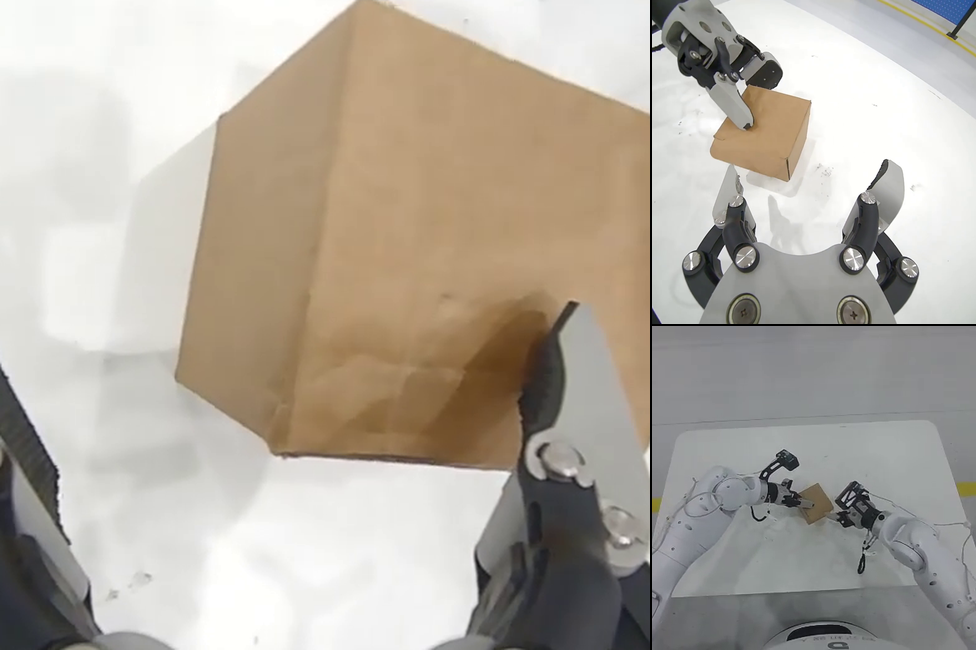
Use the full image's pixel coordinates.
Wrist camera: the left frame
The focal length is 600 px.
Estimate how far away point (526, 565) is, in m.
0.073
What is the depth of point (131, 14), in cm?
16.5
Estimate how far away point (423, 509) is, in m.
0.211
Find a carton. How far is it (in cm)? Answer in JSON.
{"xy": [437, 251], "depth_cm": 10.9}
